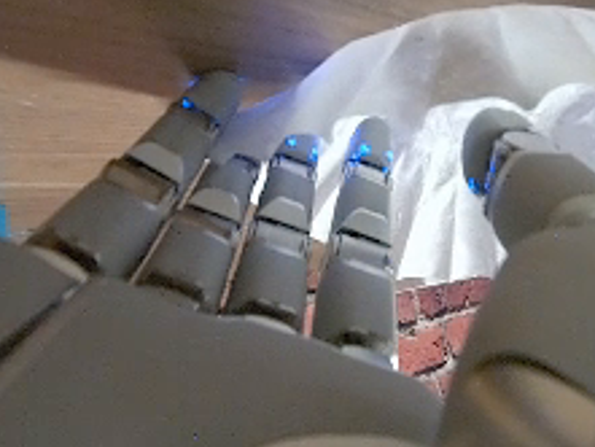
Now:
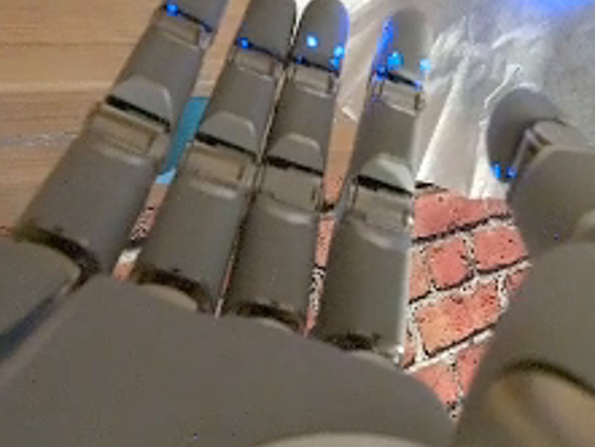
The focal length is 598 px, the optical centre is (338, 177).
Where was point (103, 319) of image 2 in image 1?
on the gripper
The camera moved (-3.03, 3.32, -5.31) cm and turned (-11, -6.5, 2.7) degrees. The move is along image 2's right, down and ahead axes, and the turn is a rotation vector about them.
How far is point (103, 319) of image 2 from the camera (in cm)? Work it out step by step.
Match in image 1: it moves with the camera, so can't triangulate
Depth by eye ≈ 6.7 cm
